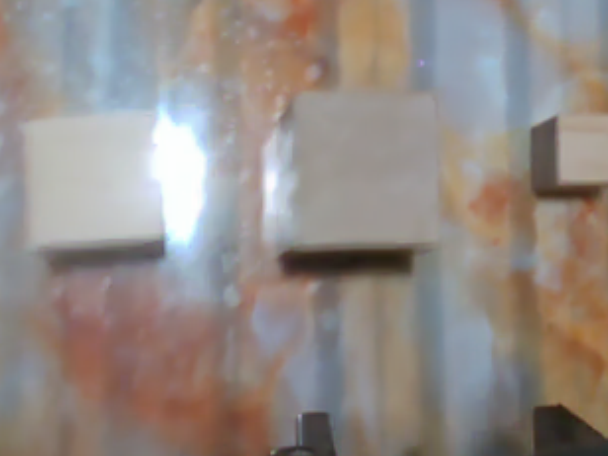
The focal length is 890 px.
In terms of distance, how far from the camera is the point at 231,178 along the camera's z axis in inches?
15.39

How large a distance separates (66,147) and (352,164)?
0.355 feet

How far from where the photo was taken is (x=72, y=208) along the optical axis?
333mm

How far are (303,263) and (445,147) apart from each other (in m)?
0.084

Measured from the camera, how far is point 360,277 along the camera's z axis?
1.294 feet

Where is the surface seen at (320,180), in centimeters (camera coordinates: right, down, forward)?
(0.6, -1.8, 33.5)

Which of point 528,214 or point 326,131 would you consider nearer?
point 326,131

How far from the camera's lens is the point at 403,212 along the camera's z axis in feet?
1.107

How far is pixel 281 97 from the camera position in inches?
15.65

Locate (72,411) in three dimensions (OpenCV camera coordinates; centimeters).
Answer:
(-9.7, 7.7, 37.2)

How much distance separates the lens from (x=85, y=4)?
0.389 metres

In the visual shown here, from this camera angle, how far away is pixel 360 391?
390 mm

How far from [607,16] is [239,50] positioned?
174 millimetres

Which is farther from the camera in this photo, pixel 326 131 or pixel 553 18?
pixel 553 18

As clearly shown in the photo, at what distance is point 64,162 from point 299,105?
0.299ft

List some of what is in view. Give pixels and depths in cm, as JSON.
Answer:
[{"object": "small block", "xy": [579, 154], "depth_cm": 38.3}, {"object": "largest cube", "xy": [360, 174], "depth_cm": 33.7}, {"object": "medium cube", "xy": [93, 184], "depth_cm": 33.4}]

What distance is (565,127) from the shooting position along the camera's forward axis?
1.257 feet

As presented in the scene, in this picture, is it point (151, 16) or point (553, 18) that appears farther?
point (553, 18)
